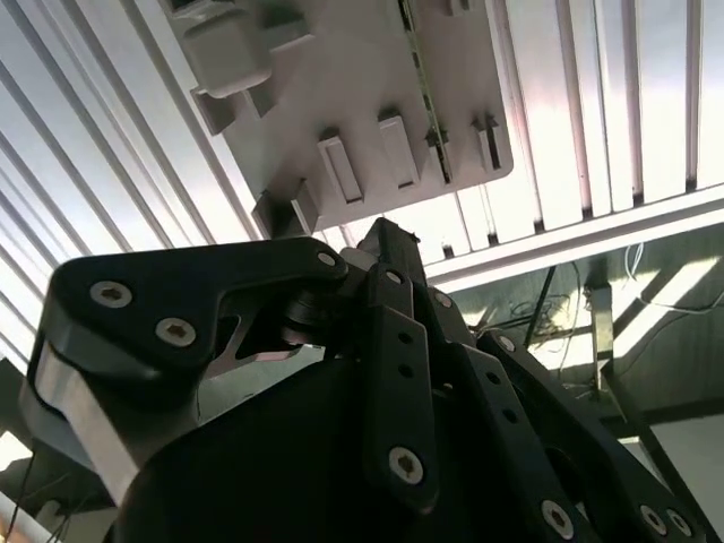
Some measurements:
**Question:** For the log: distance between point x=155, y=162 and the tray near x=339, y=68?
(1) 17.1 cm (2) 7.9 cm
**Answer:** (1) 17.1 cm

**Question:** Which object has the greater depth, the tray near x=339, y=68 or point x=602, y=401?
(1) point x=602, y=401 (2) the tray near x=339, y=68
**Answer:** (1) point x=602, y=401

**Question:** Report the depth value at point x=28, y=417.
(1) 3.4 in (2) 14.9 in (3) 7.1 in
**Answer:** (1) 3.4 in

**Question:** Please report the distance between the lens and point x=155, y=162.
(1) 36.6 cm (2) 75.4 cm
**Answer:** (1) 36.6 cm

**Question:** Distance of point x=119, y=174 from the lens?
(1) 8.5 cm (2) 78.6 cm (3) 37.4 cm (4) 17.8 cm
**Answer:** (3) 37.4 cm

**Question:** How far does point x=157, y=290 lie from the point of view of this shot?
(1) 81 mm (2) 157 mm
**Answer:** (1) 81 mm

